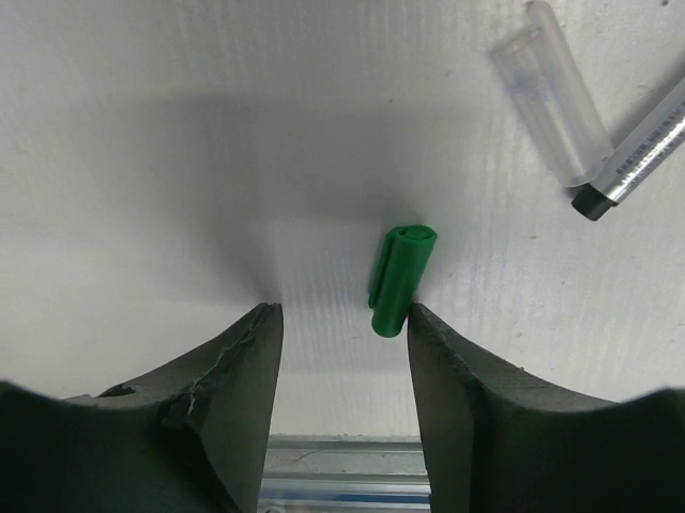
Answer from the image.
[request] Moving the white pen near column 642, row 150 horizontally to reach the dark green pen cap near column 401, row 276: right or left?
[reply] left
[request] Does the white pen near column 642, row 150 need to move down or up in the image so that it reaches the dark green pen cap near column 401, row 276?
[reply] down
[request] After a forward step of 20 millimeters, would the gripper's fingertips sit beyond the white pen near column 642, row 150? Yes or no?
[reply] yes
